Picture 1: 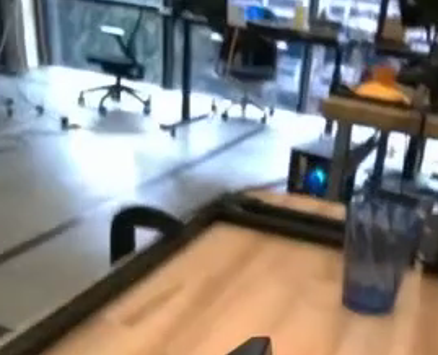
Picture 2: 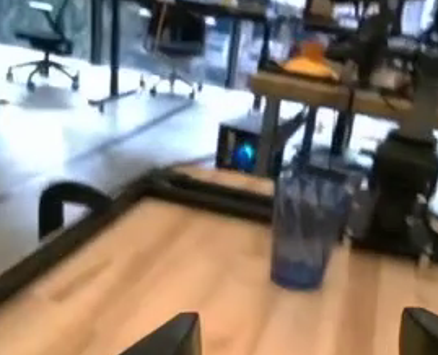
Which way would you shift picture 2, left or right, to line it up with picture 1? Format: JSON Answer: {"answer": "right"}
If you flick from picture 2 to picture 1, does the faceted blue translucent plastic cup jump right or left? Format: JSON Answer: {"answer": "right"}
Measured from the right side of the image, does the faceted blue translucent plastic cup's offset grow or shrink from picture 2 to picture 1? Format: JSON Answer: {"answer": "shrink"}
